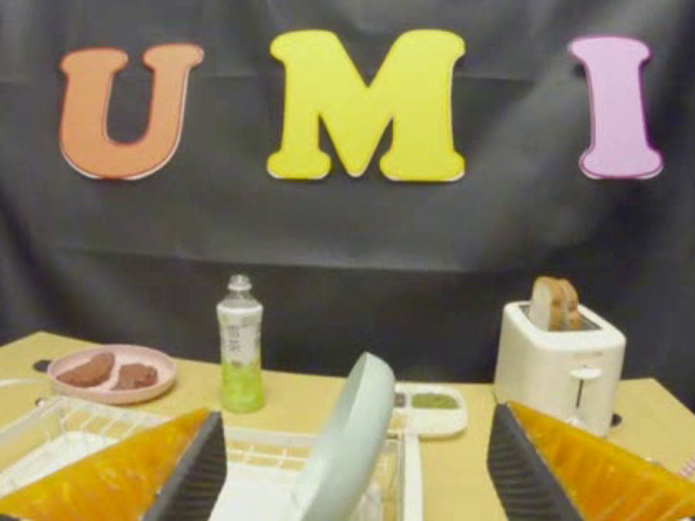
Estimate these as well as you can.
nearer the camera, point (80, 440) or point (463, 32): point (80, 440)
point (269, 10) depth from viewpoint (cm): 87.9
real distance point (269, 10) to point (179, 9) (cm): 18.1
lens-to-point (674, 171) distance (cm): 87.0
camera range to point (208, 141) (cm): 91.9
